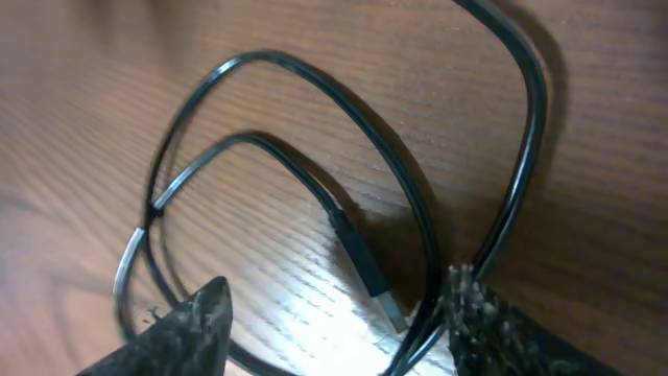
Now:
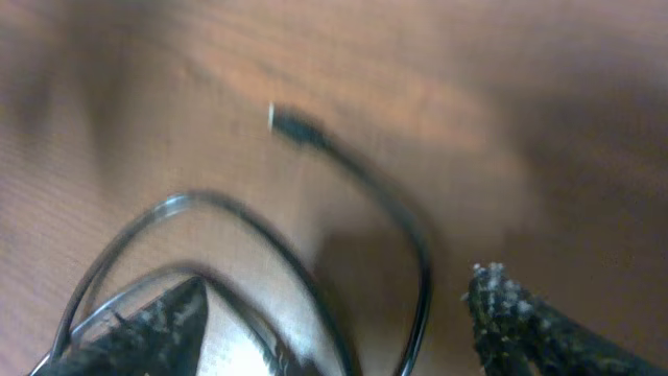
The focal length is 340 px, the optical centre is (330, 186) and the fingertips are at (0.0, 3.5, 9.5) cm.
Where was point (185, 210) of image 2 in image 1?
[238, 77]
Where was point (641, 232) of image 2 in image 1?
out of view
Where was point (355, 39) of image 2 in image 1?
out of view
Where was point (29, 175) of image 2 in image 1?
[103, 68]
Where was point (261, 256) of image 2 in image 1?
[322, 115]
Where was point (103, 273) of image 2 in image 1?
[172, 149]
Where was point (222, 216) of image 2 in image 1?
[278, 78]
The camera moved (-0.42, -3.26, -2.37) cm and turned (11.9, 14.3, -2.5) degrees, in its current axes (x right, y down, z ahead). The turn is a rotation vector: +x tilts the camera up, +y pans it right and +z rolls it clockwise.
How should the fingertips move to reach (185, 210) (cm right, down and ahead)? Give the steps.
In image 1: (238, 77)
Lens distortion: small
Corrected for the turn = (238, 77) rotated by (-11.9, -14.3, 2.5) degrees = (149, 138)
Disparity in y = 138 - 210 = -72 px
Pixels from centre = 138 - 186 = -48 px
Depth = (focal length * move down - pixels from centre * move ahead) / disparity = (340 * (-3.26) - (-48) * (-2.37)) / (-72) = (-1108.4 - 113.76) / (-72) = -1222.16 / (-72) = 17.0 cm
Right of the camera = (x - centre x) * depth / focal length = (185 - 330) * 17.0 / 340 = -7.2 cm
Down from the camera = (y - centre y) * depth / focal length = (210 - 186) * 17.0 / 340 = 1.2 cm
Offset = (right, down, depth) - fingertips = (-7.2, 1.2, 17.0) - (0.0, 3.5, 9.5) = (-7.2, -2.3, 7.5) cm
Between the fingers? no
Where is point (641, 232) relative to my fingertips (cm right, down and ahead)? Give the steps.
In image 1: out of view, so can't triangulate
Depth: about 12.8 cm
Right of the camera = (x - centre x) * depth / focal length = (641 - 330) * 12.8 / 340 = 11.7 cm
Down from the camera = (y - centre y) * depth / focal length = (232 - 186) * 12.8 / 340 = 1.7 cm
Offset = (right, down, depth) - fingertips = (11.7, 1.7, 12.8) - (0.0, 3.5, 9.5) = (11.7, -1.8, 3.3) cm
Between the fingers? no
